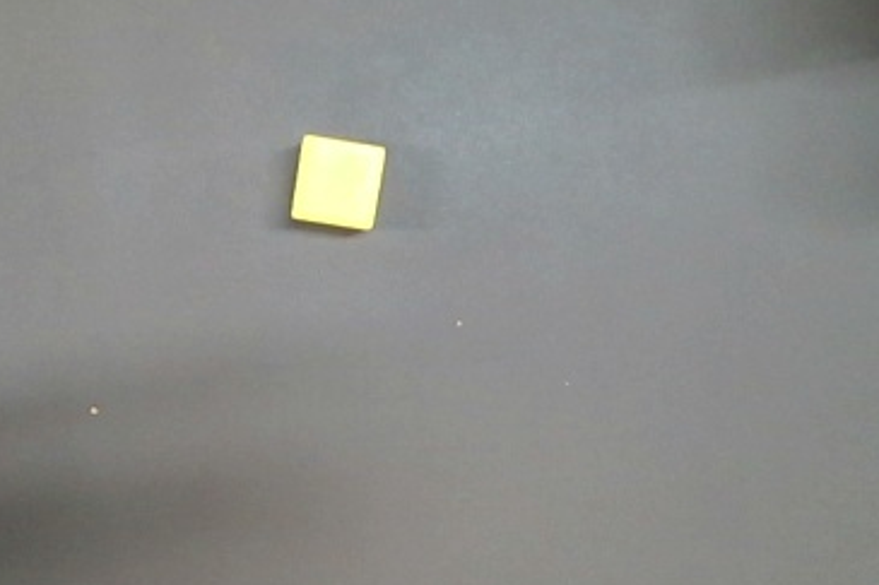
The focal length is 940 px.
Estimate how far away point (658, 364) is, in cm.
60.8
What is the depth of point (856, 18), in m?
0.575
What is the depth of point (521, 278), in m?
0.601
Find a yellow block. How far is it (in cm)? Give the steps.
Pixel: (338, 172)
Edge pixels: (331, 226), (345, 140)
Span in the image = sqrt((345 - 331)^2 + (226 - 140)^2) = 87 px
Real span: about 5.0 cm
Depth = focal length * real span / span in the image = 940 * 5.0 / 87 = 54.0 cm
